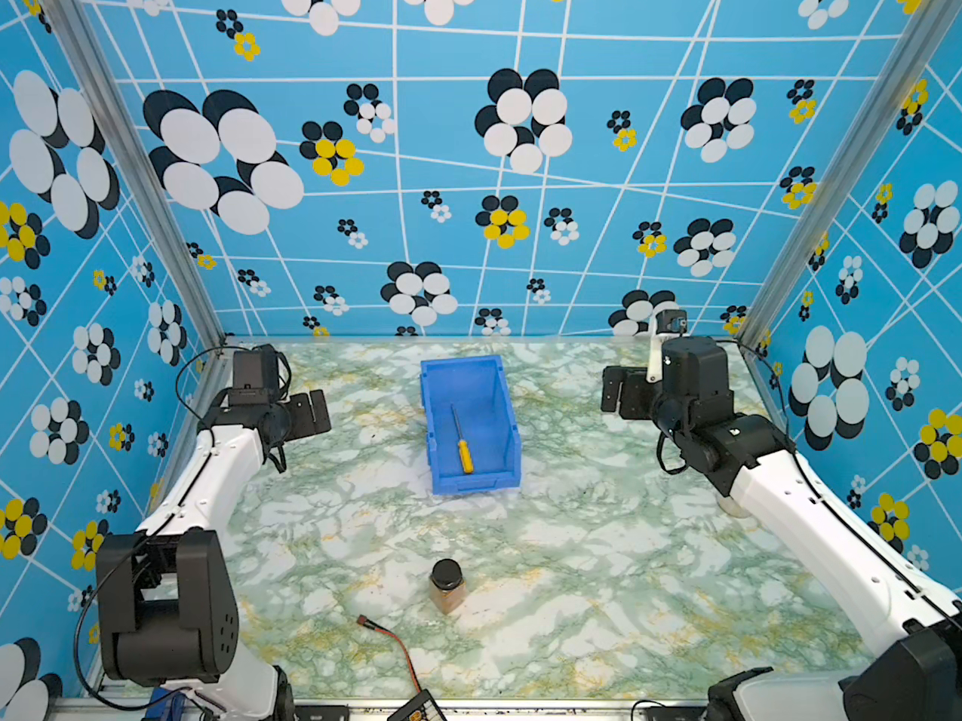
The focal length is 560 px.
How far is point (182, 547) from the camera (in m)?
0.453
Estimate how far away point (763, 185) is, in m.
0.992
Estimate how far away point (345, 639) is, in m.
0.836
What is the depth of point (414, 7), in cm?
78.5
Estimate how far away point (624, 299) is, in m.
1.193
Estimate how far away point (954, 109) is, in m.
0.752
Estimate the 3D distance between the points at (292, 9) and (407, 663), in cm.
95.1
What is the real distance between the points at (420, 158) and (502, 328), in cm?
42.9
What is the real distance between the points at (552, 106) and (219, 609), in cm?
84.3
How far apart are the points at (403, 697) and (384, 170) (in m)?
0.837
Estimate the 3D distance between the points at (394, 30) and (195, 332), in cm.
73.1
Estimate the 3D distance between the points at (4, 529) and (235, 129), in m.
0.671
